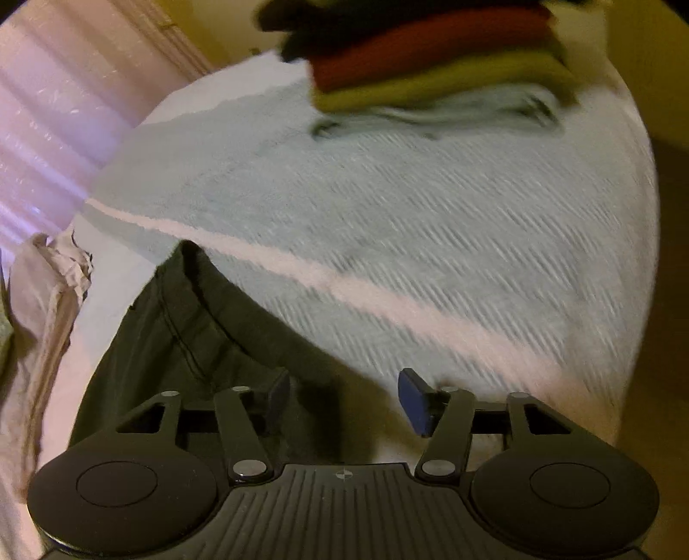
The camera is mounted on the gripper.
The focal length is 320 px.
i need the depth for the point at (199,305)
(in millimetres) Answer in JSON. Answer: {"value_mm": 299}
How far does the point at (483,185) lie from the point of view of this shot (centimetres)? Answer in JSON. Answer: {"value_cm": 23.4}
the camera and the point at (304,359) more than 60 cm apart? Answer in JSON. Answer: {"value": false}
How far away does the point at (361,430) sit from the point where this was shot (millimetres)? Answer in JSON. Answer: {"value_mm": 200}
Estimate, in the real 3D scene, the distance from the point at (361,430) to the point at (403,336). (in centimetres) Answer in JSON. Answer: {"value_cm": 7.0}
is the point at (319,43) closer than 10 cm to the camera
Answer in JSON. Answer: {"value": false}
